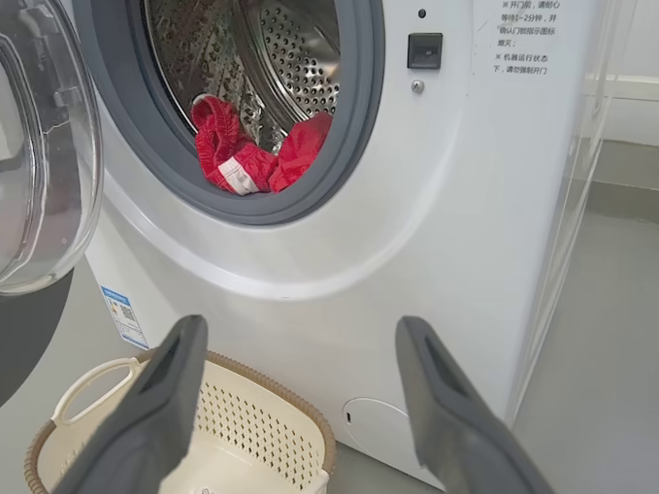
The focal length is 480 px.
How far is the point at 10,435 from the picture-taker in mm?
644

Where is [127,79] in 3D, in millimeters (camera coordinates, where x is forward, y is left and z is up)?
(527, 225, 186)

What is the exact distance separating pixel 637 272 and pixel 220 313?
0.77 m

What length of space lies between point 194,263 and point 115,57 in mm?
238

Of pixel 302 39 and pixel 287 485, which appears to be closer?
pixel 287 485

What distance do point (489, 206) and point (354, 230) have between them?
0.13 m

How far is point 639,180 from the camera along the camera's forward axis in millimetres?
1064

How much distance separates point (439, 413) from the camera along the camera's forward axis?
80 millimetres

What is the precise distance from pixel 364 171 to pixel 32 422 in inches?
25.05

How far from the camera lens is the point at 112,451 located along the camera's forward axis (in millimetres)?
66

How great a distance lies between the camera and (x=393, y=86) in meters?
0.36

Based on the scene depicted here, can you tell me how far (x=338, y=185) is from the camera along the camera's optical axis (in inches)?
16.73

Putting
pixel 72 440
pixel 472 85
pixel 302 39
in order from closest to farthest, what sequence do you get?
pixel 472 85
pixel 72 440
pixel 302 39

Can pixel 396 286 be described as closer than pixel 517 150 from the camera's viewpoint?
No

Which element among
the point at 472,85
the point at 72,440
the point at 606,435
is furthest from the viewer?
the point at 606,435

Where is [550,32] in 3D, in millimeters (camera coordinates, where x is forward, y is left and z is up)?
(279, -119, 116)

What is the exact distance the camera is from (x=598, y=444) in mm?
601

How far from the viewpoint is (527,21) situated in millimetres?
281

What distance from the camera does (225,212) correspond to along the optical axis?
0.51 meters

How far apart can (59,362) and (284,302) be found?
52.5 cm

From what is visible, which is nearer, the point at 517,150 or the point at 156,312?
the point at 517,150

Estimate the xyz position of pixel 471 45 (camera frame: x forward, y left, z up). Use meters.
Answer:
(0.307, -0.084, 0.121)

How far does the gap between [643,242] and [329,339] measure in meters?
0.81
